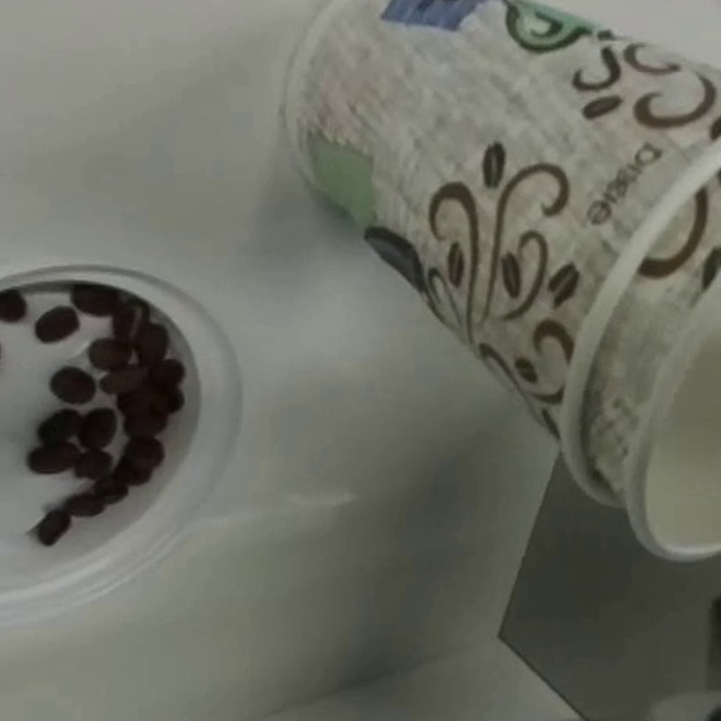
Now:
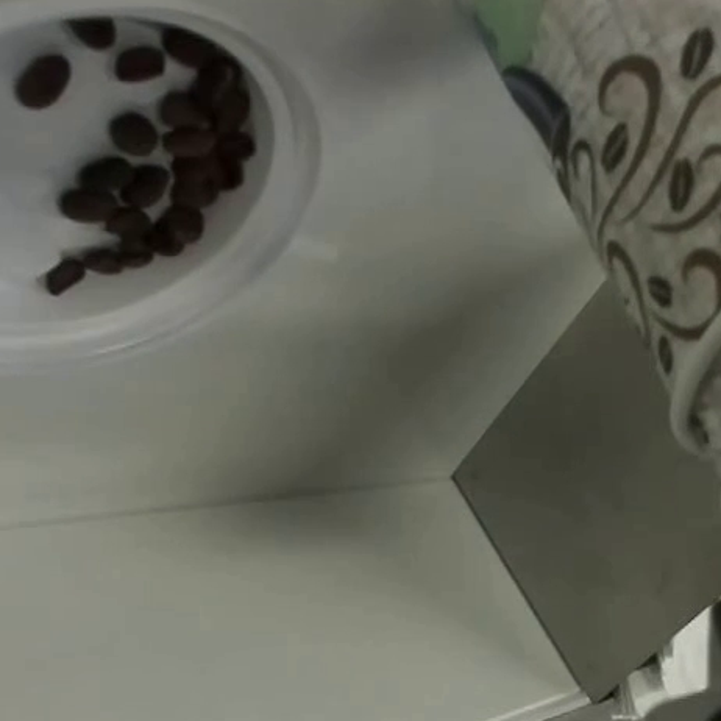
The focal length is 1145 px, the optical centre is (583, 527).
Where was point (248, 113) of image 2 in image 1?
[168, 341]
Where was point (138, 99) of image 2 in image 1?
[67, 355]
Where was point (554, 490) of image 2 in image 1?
[587, 615]
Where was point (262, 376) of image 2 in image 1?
[273, 577]
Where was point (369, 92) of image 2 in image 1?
[276, 296]
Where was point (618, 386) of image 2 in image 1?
hidden
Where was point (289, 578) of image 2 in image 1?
out of view
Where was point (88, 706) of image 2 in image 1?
out of view
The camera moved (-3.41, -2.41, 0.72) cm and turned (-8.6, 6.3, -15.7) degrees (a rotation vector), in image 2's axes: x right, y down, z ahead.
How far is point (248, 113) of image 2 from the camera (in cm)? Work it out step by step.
Match in image 1: (168, 341)
Lens distortion: small
Corrected for the turn = (168, 341) rotated by (8.6, -6.3, 15.7) degrees = (96, 12)
Shift in x = 96 − 248 = -152 px
Pixels from centre = 96 − 583 = -487 px
Depth = (focal length × move right − pixels from centre × move ahead) ÷ shift = (1145 × (-3.41) − (-487) × 0.72) ÷ (-152) = (-3904.45 − (-350.64)) ÷ (-152) = -3553.81 ÷ (-152) = 23.4 cm
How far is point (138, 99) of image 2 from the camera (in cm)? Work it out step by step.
Match in image 1: (67, 355)
Lens distortion: small
Corrected for the turn = (67, 355) rotated by (8.6, -6.3, 15.7) degrees = (-21, -8)
Shift in x = -21 − 138 = -159 px
Pixels from centre = -21 − 583 = -604 px
Depth = (focal length × move right − pixels from centre × move ahead) ÷ shift = (1145 × (-3.41) − (-604) × 0.72) ÷ (-159) = (-3904.45 − (-434.88)) ÷ (-159) = -3469.57 ÷ (-159) = 21.8 cm
